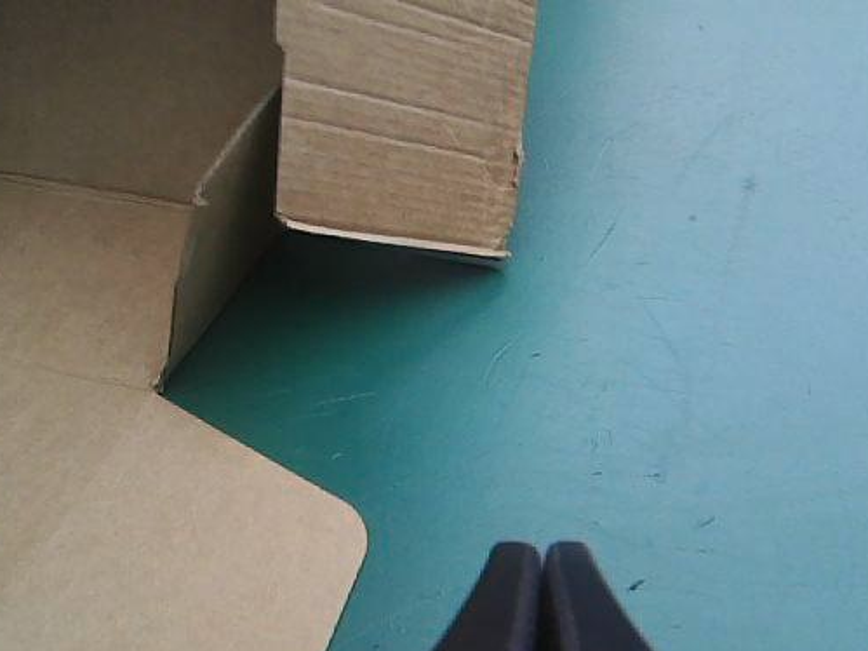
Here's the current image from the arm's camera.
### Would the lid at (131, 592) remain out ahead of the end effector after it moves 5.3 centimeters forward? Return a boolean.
True

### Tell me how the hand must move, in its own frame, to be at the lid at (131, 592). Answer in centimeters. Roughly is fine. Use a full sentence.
The gripper should go 12 centimeters left, 8 centimeters down and 12 centimeters forward.

